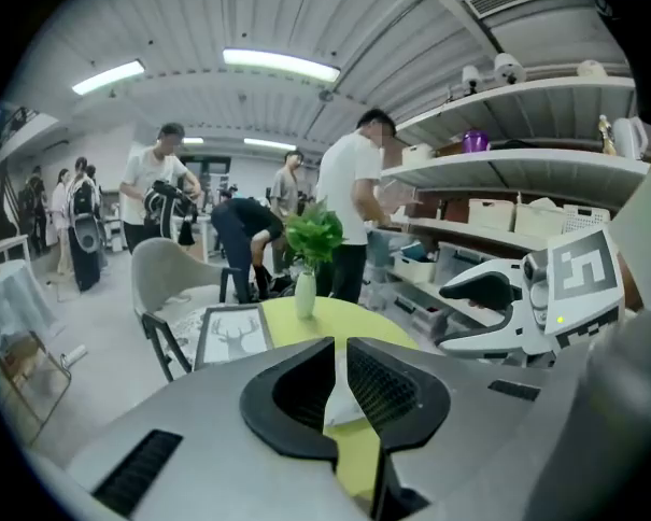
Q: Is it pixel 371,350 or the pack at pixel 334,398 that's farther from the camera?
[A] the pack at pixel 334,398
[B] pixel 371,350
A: [A] the pack at pixel 334,398
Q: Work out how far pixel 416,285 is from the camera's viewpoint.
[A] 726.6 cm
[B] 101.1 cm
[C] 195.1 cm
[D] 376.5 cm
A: [B] 101.1 cm
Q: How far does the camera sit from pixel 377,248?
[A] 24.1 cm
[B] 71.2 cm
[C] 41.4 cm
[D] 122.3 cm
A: [D] 122.3 cm
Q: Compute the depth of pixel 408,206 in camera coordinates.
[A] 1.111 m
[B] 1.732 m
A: [A] 1.111 m
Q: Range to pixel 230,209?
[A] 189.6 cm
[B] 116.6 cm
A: [B] 116.6 cm
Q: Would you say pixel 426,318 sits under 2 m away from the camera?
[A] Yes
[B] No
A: [A] Yes
